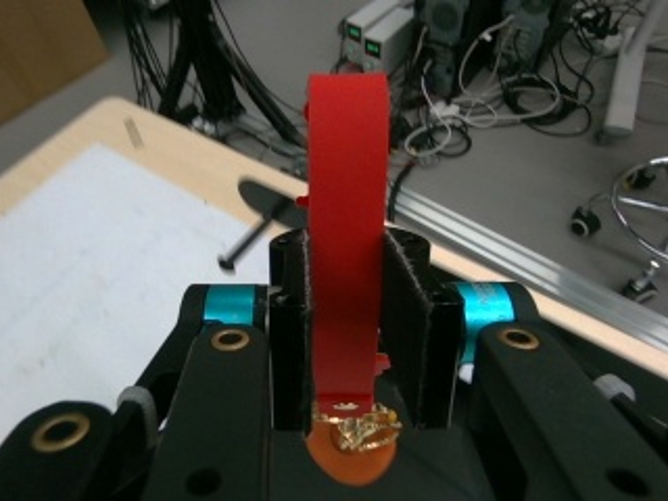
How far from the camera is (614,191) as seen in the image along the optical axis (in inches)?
43.86

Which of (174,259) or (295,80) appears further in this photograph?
(295,80)

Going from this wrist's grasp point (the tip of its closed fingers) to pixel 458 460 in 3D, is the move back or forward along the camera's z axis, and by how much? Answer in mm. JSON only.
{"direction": "forward", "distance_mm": 202}

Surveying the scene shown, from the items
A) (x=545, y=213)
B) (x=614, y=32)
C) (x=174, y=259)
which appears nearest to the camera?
(x=174, y=259)

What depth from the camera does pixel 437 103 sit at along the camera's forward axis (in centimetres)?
145.4

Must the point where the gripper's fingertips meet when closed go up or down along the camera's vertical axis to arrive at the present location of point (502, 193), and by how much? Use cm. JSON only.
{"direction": "up", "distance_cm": 16.3}

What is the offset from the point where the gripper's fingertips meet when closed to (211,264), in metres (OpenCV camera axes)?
(-0.115, 0.006, 0.305)

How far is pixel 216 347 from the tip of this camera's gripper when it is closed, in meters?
0.051

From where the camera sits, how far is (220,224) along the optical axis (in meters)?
0.444

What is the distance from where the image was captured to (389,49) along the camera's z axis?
4.974 feet

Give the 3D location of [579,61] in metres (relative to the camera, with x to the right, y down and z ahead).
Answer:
(0.812, -0.630, 1.569)

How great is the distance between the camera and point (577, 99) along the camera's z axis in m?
1.442

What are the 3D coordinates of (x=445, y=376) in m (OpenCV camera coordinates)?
(0.019, 0.022, 0.081)

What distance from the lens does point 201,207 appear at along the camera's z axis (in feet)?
1.506

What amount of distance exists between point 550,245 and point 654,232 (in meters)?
0.246

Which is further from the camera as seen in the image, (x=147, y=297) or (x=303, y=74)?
(x=303, y=74)

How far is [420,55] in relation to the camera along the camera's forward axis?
1.443 metres

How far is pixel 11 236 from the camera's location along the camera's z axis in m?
0.457

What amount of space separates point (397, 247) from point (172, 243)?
381 millimetres

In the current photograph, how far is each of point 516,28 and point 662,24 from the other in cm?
64.3

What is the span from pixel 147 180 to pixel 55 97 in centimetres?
154.0

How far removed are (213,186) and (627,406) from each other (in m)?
0.458

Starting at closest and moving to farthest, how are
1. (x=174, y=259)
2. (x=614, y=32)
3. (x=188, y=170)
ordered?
(x=174, y=259) → (x=188, y=170) → (x=614, y=32)

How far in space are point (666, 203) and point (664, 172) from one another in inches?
3.64

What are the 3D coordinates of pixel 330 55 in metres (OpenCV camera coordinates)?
(-0.015, -0.738, 1.713)

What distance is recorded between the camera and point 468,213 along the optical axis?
1241 millimetres

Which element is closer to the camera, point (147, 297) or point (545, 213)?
point (147, 297)
